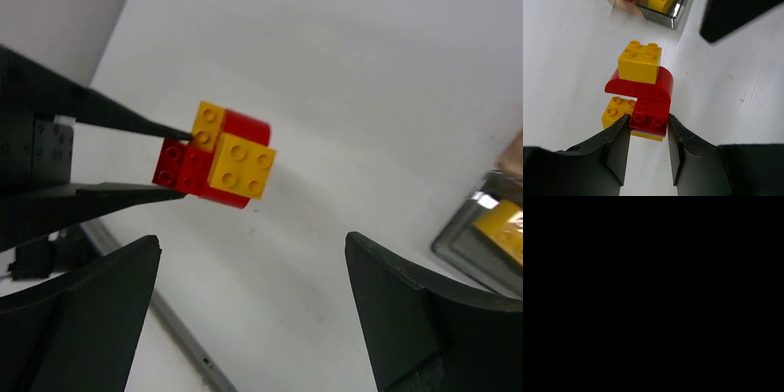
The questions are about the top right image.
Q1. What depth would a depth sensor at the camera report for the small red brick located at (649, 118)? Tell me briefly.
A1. Its depth is about 13.8 cm.

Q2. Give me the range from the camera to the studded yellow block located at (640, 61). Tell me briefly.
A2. I'd say 12.7 cm.

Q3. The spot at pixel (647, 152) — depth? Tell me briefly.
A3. 35.9 cm or so.

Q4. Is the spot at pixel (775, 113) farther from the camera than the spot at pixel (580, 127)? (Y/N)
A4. N

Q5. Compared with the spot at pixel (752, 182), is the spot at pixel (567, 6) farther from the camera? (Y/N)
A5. Y

